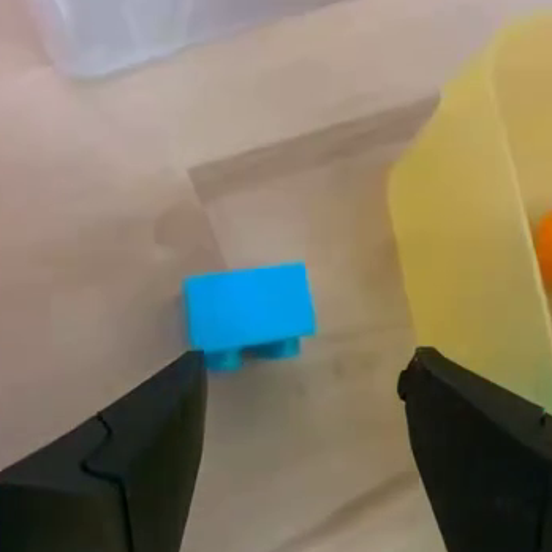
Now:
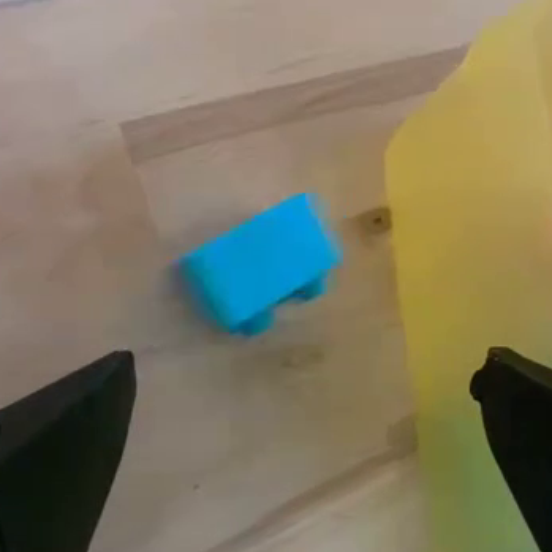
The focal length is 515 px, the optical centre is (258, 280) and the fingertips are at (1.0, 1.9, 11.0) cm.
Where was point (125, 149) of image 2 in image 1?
[193, 191]
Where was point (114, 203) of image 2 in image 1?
[185, 239]
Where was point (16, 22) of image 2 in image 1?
[107, 94]
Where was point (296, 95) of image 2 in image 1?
[340, 134]
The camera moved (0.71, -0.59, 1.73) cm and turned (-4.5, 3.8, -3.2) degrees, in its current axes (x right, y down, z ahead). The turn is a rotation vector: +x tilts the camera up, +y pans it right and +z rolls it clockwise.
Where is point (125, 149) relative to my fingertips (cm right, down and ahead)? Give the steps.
Match in image 1: (193, 191)
Lens distortion: small
With the camera's turn undone = (193, 191) rotated by (4.5, -3.8, 3.2) degrees = (163, 143)
Disparity in x = 163 − 125 = 38 px
Pixels from centre = 163 − 258 = -95 px
Depth = (focal length × move right − pixels from centre × move ahead) ÷ disparity = (515 × 0.71 − (-95) × 1.73) ÷ 38 = (365.65 − (-164.35)) ÷ 38 = 530 ÷ 38 = 13.9 cm
Right of the camera = (x − centre x) × depth ÷ focal length = (125 − 258) × 13.9 ÷ 515 = -3.6 cm
Down from the camera = (y − centre y) × depth ÷ focal length = (149 − 280) × 13.9 ÷ 515 = -3.5 cm
Offset = (right, down, depth) − fingertips = (-3.6, -3.5, 13.9) − (1.0, 1.9, 11.0) = (-4.6, -5.4, 2.9) cm
If I closed now, would that point be between the fingertips? no
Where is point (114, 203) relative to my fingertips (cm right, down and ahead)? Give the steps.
Match in image 1: (185, 239)
Lens distortion: small
With the camera's turn undone = (185, 239) rotated by (4.5, -3.8, 3.2) degrees = (152, 192)
Disparity in x = 152 − 114 = 38 px
Pixels from centre = 152 − 258 = -106 px
Depth = (focal length × move right − pixels from centre × move ahead) ÷ disparity = (515 × 0.71 − (-106) × 1.73) ÷ 38 = (365.65 − (-183.38)) ÷ 38 = 549.03 ÷ 38 = 14.4 cm
Right of the camera = (x − centre x) × depth ÷ focal length = (114 − 258) × 14.4 ÷ 515 = -4.0 cm
Down from the camera = (y − centre y) × depth ÷ focal length = (203 − 280) × 14.4 ÷ 515 = -2.2 cm
Offset = (right, down, depth) − fingertips = (-4.0, -2.2, 14.4) − (1.0, 1.9, 11.0) = (-5.0, -4.1, 3.4) cm
If I closed now, would that point be between the fingertips? no
